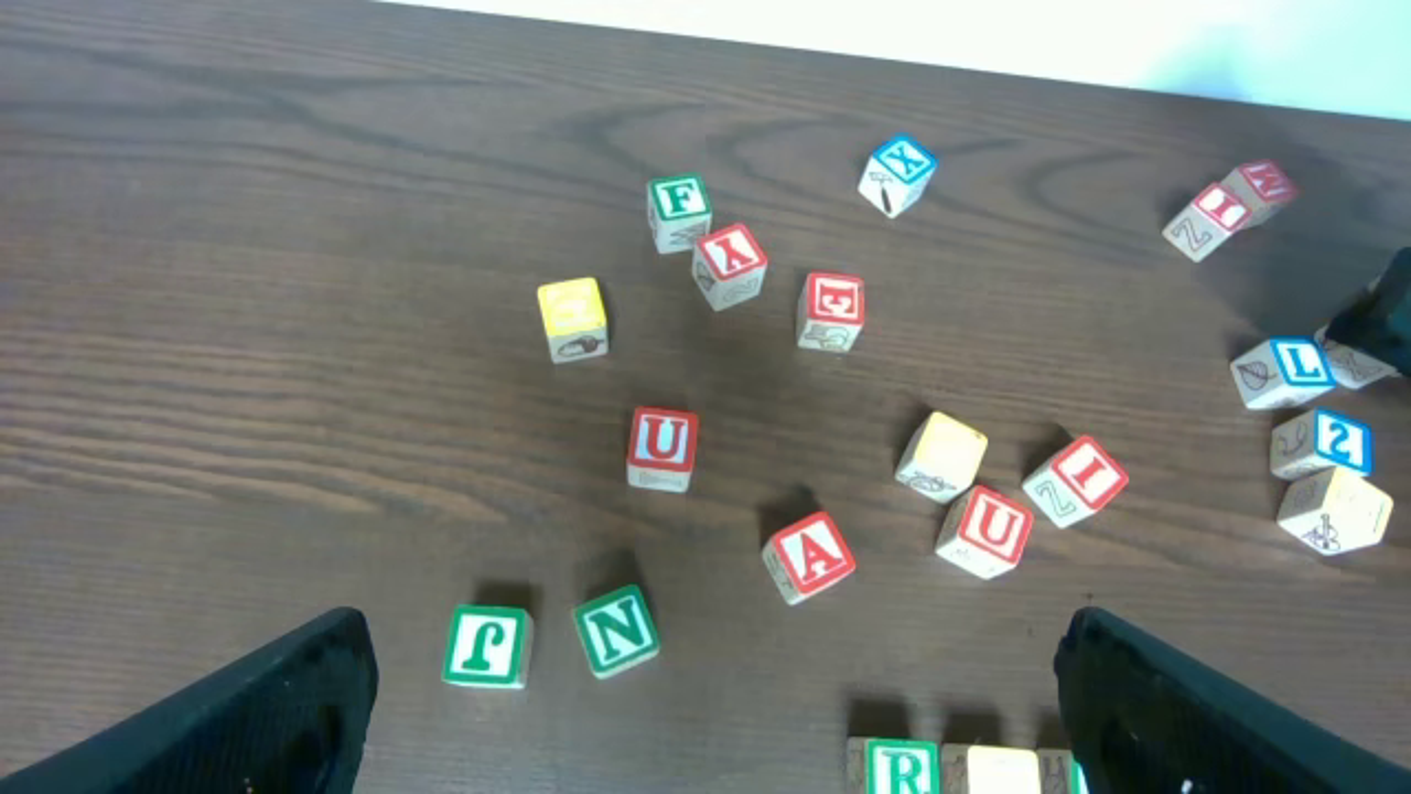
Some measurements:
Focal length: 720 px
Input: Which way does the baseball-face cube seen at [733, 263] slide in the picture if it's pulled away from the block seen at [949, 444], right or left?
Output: left
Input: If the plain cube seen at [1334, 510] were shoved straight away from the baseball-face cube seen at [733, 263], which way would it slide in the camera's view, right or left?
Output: right
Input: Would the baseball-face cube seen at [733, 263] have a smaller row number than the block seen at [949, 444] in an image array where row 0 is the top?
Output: yes
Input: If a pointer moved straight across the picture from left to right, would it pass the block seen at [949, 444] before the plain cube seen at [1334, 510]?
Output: yes
